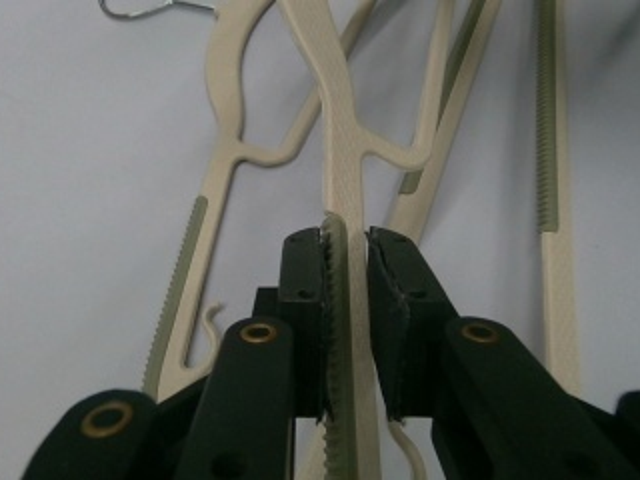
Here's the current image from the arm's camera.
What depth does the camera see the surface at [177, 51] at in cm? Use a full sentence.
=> The camera sees the surface at [177, 51] at a depth of 21.3 cm.
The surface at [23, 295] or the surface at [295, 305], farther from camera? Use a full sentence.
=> In this photo, of the surface at [23, 295] and the surface at [295, 305], the more distant one is the surface at [23, 295].
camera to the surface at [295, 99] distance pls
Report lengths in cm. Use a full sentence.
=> The camera is separated from the surface at [295, 99] by 19.3 cm.
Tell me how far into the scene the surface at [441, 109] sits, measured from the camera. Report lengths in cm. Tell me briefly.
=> The depth of the surface at [441, 109] is 18.1 cm.
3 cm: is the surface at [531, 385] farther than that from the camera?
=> yes
